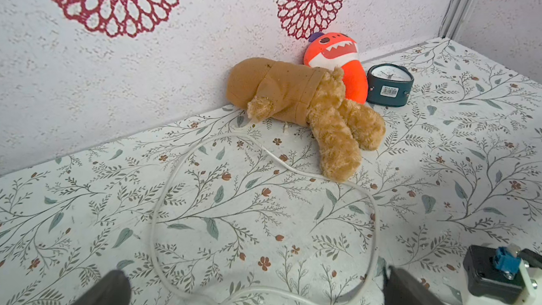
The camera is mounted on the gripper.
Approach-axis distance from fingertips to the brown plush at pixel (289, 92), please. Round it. ~15 inches
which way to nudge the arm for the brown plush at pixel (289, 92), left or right right
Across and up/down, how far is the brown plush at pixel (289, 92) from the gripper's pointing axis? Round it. 2 inches to the right, 3 inches down
